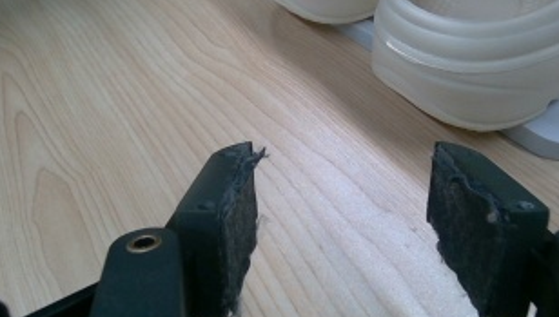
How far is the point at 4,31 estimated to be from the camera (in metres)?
0.329

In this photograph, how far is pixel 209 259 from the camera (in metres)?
0.075

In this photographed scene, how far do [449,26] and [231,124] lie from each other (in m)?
0.126

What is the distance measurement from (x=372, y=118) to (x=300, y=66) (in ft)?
0.199

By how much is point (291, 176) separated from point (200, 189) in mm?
116

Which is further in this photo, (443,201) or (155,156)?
(155,156)

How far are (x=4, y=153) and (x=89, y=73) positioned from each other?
0.071m

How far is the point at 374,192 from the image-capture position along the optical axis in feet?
0.595

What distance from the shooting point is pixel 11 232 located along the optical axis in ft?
0.705

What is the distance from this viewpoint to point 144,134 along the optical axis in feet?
0.765

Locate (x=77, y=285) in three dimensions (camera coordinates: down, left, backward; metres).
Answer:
(0.058, 0.092, -0.189)

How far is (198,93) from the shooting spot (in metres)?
0.243

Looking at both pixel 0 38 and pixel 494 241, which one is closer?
pixel 494 241

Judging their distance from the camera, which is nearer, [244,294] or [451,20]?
[451,20]

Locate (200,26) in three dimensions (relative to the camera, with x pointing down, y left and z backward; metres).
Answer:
(-0.093, 0.055, -0.281)

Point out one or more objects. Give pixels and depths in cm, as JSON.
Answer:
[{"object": "clogs", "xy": [470, 69], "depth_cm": 14.2}]

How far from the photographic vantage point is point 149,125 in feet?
0.774

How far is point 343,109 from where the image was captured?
0.212 metres
